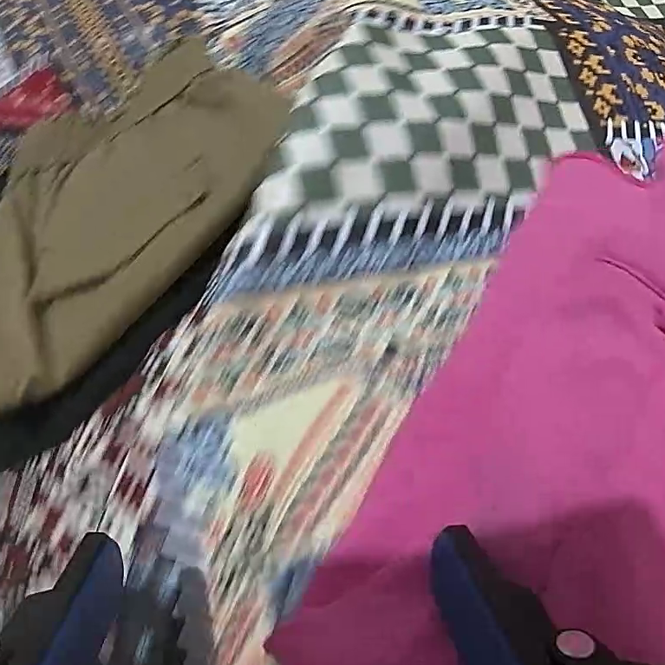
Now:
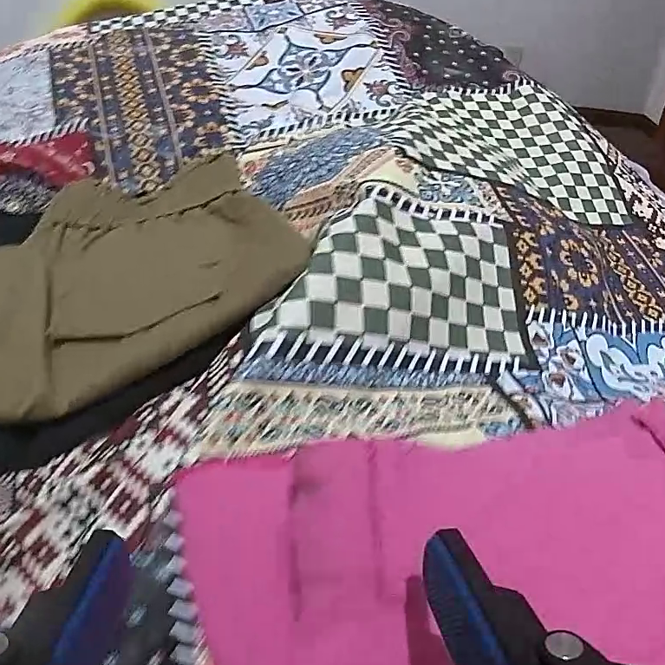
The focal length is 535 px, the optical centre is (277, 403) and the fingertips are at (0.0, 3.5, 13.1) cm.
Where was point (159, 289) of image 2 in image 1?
[138, 209]
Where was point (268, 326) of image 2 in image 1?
[249, 218]
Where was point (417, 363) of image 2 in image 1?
[470, 223]
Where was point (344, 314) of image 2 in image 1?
[350, 177]
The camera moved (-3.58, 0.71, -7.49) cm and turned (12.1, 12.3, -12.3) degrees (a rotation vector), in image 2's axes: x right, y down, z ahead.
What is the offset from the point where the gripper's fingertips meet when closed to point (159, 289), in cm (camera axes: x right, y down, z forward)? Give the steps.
In image 1: (138, 209)
Lens distortion: noticeable, but triangulation still works here
Corrected for the turn = (138, 209) rotated by (-12.1, -12.3, 12.3) degrees = (54, 282)
Parallax in x = 54 - 159 = -105 px
Pixels from centre = 54 - 277 = -223 px
Depth = (focal length * move right - pixels from centre * move ahead) / parallax = (535 * (-3.58) - (-223) * (-7.49)) / (-105) = (-1915.3 - 1670.27) / (-105) = -3585.57 / (-105) = 34.1 cm
Right of the camera: about -7.7 cm
Down from the camera: about -7.6 cm
From the fingertips = (right, down, depth) - fingertips = (-7.7, -7.6, 34.1) - (0.0, 3.5, 13.1) = (-7.7, -11.1, 21.0) cm
Between the fingers? no
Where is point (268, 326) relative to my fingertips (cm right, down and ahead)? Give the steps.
In image 1: (249, 218)
Lens distortion: small
Corrected for the turn = (249, 218) rotated by (-12.1, -12.3, 12.3) degrees = (163, 320)
Parallax in x = 163 - 268 = -105 px
Pixels from centre = 163 - 277 = -114 px
Depth = (focal length * move right - pixels from centre * move ahead) / parallax = (535 * (-3.58) - (-114) * (-7.49)) / (-105) = (-1915.3 - 853.86) / (-105) = -2769.16 / (-105) = 26.4 cm
Right of the camera = (x - centre x) * depth / focal length = (268 - 277) * 26.4 / 535 = -0.4 cm
Down from the camera = (y - centre y) * depth / focal length = (326 - 403) * 26.4 / 535 = -3.8 cm
From the fingertips = (right, down, depth) - fingertips = (-0.4, -3.8, 26.4) - (0.0, 3.5, 13.1) = (-0.4, -7.3, 13.3) cm
Between the fingers? no
